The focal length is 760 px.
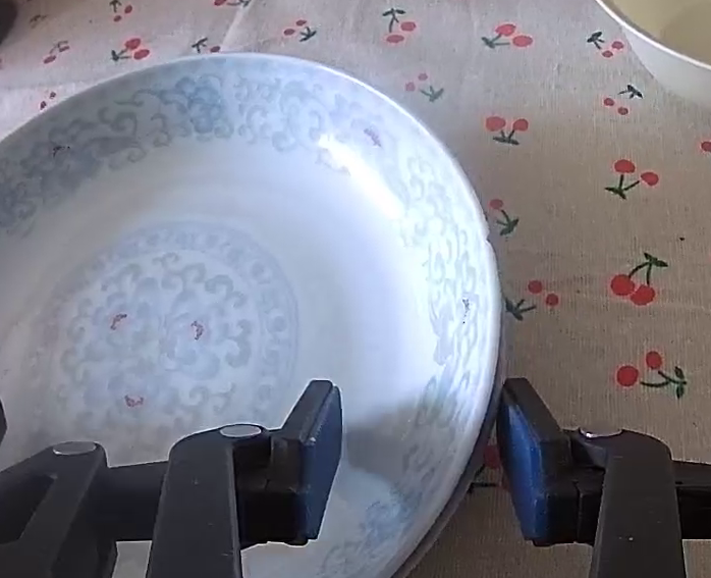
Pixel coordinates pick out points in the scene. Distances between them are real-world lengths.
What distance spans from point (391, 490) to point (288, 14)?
0.687ft

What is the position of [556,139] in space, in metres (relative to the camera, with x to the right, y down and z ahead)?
(0.063, -0.047, 0.230)

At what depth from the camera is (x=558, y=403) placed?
0.607 feet

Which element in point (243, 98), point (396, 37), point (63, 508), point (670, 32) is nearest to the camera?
point (63, 508)

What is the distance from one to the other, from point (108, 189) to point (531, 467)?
0.498 ft

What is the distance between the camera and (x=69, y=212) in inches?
8.11

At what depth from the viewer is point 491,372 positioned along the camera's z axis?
130mm

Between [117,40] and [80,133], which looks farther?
[117,40]

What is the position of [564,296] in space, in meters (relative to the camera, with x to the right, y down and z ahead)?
(0.056, 0.002, 0.201)

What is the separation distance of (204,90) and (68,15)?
0.17 meters

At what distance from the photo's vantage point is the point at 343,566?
13.4 centimetres

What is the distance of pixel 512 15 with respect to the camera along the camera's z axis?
0.27 meters

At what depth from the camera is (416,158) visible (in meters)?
0.17

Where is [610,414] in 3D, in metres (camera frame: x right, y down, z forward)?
(0.063, 0.032, 0.180)

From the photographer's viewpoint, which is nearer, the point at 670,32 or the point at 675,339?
the point at 675,339

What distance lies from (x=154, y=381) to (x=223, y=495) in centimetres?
10.5

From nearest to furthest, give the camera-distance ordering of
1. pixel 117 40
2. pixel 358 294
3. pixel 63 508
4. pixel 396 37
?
pixel 63 508
pixel 358 294
pixel 396 37
pixel 117 40

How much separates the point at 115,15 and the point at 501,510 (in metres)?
0.27

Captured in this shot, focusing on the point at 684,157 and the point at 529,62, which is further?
the point at 529,62

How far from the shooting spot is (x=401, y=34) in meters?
0.27

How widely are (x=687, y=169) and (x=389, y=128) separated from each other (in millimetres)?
101

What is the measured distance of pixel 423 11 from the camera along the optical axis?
275 mm

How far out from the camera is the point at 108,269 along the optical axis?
0.20 meters
